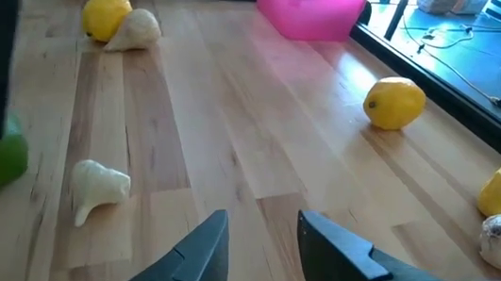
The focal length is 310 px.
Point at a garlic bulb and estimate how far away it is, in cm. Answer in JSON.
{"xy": [100, 185], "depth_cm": 18.7}
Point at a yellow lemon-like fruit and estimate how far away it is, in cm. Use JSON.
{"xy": [396, 98], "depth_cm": 28.8}
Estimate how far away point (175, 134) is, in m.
0.27
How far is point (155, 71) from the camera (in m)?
0.34
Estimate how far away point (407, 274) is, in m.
0.06
